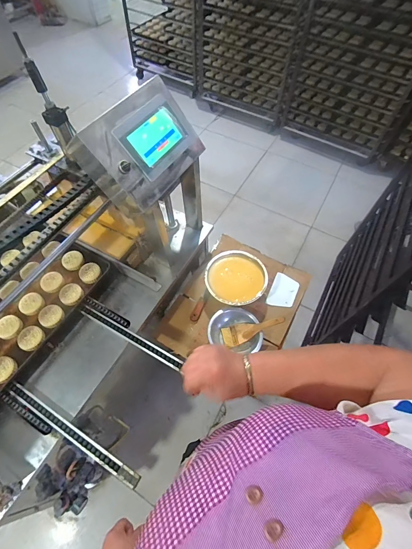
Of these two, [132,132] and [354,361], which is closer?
[354,361]

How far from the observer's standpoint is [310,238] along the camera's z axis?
6.950 feet

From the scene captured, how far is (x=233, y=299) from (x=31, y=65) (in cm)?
89.1

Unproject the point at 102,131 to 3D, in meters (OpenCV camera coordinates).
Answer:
(-0.245, -0.339, 0.665)

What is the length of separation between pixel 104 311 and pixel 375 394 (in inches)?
31.03

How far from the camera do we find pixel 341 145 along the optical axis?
8.089 ft

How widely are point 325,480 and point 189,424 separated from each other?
4.175ft

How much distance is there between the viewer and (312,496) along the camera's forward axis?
230 mm

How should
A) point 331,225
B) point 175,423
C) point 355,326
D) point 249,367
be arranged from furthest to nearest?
point 331,225 → point 175,423 → point 355,326 → point 249,367

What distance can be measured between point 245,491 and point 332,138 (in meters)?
2.789

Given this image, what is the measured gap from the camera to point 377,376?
0.376 metres

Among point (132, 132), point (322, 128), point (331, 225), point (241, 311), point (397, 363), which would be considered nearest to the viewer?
point (397, 363)

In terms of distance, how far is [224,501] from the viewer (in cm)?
26.3

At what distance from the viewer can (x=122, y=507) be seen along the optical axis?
123.7 centimetres

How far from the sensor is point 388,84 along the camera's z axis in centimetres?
193.1

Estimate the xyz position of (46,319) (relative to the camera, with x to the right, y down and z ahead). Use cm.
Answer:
(-49.6, 14.0, 87.8)

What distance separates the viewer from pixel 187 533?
0.829ft

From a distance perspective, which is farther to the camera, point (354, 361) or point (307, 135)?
point (307, 135)

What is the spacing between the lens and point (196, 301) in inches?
42.90

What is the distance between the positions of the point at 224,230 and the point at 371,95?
1.427 m

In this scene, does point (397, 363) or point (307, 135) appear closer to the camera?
point (397, 363)

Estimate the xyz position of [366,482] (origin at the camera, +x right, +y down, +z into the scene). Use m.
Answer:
(0.125, 0.162, 0.219)

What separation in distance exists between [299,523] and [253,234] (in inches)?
77.33
